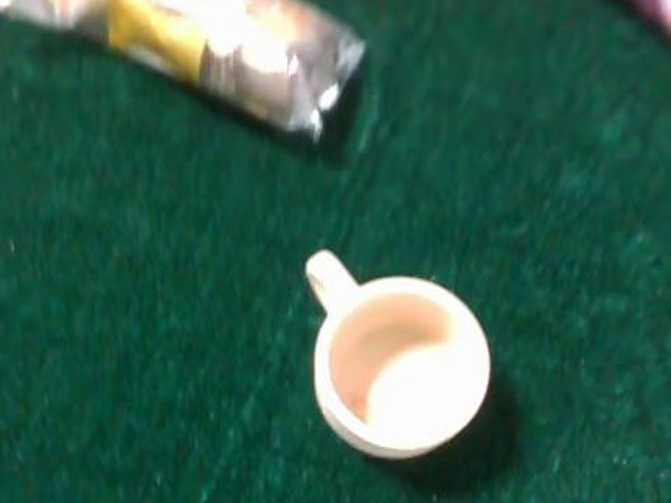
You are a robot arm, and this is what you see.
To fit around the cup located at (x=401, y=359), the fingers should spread 2.2 in.
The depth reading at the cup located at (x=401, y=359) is 13.1 in.
